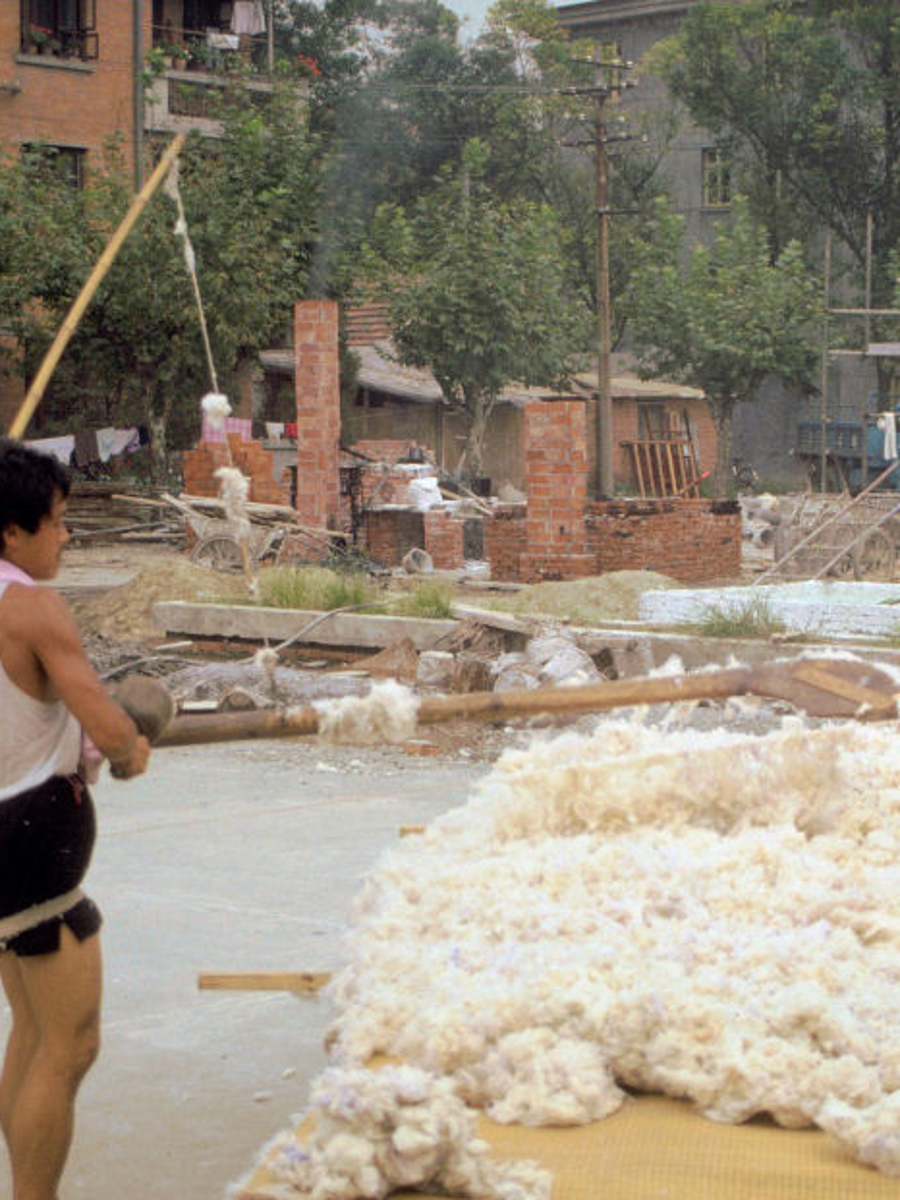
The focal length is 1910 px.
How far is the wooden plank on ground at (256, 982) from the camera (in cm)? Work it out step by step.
Edges: (196, 983), (328, 983)
Physical size ≈ 27.9 cm
Size in pixels = 328 − 196 = 132 px
Distance = focal length × physical size / size in pixels = 1910 × 27.9 / 132 = 403.7 cm
